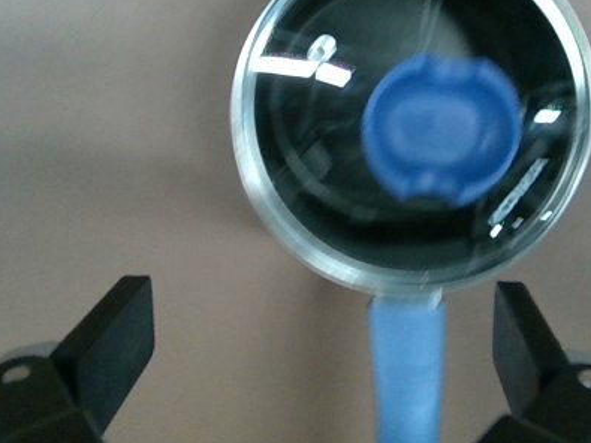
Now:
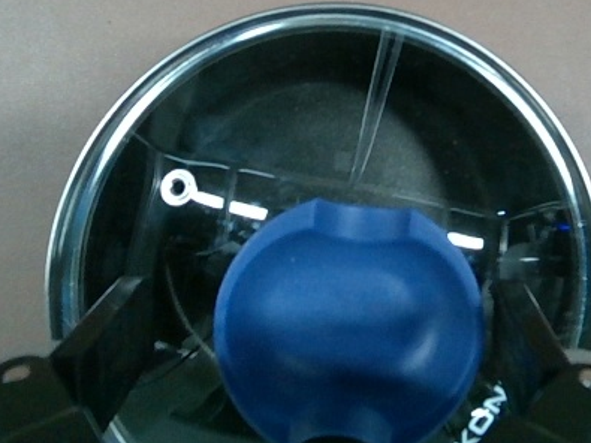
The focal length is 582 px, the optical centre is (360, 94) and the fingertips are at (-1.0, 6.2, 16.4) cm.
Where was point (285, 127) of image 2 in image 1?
[362, 20]
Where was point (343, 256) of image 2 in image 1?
[438, 91]
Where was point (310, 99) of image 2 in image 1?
out of view
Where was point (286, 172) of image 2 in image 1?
[365, 52]
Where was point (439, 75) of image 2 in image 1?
out of view
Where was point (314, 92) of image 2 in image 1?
out of view
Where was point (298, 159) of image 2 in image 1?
[373, 43]
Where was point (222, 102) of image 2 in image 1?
[316, 0]
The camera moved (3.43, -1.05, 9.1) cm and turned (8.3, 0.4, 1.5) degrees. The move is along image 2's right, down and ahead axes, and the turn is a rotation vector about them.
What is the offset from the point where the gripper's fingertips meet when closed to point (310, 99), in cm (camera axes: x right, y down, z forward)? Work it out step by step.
Same point in image 1: out of view, so can't triangulate
Depth: about 22.2 cm
Right of the camera = (x - centre x) * depth / focal length = (310 - 360) * 22.2 / 582 = -1.9 cm
Down from the camera = (y - centre y) * depth / focal length = (99 - 94) * 22.2 / 582 = 0.2 cm
From the fingertips = (right, down, depth) - fingertips = (-1.9, 0.2, 22.2) - (-1.0, 6.2, 16.4) = (-0.9, -6.0, 5.8) cm
Between the fingers? no
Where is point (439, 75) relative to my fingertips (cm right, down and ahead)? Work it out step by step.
Same point in image 1: out of view, so can't triangulate
Depth: about 20.2 cm
Right of the camera = (x - centre x) * depth / focal length = (439 - 360) * 20.2 / 582 = 2.7 cm
Down from the camera = (y - centre y) * depth / focal length = (75 - 94) * 20.2 / 582 = -0.7 cm
From the fingertips = (right, down, depth) - fingertips = (2.7, -0.7, 20.2) - (-1.0, 6.2, 16.4) = (3.7, -6.9, 3.8) cm
Between the fingers? no
